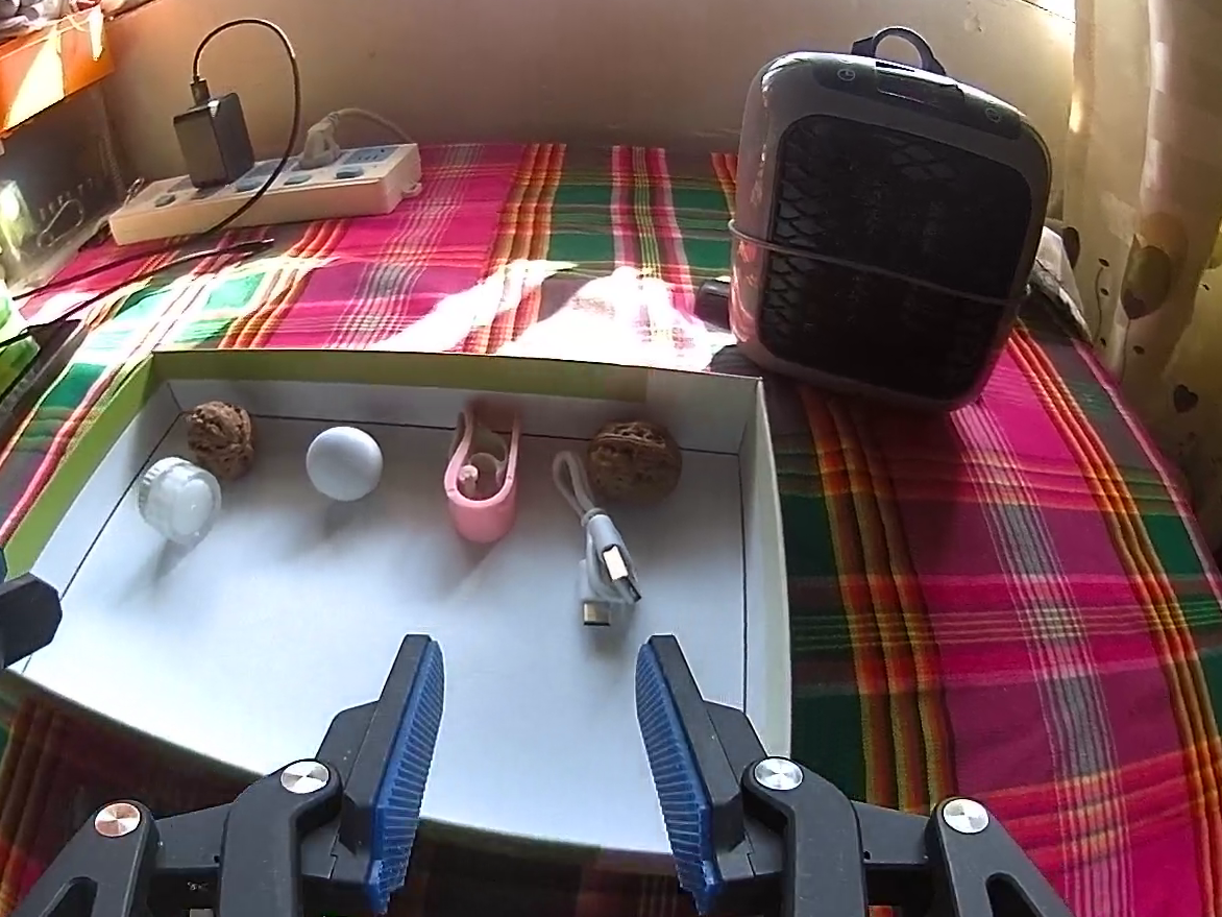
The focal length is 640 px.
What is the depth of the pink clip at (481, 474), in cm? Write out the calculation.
True size ≈ 2.2 cm
Edge pixels: (445, 472), (515, 476)
Size in pixels = √((515 - 445)² + (476 - 472)²) = 70 px
Distance from the camera = focal length × true size / size in pixels = 640 × 2.2 / 70 = 20.1 cm
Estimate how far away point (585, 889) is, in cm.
13.4
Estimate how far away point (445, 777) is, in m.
0.155
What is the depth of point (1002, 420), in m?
0.233
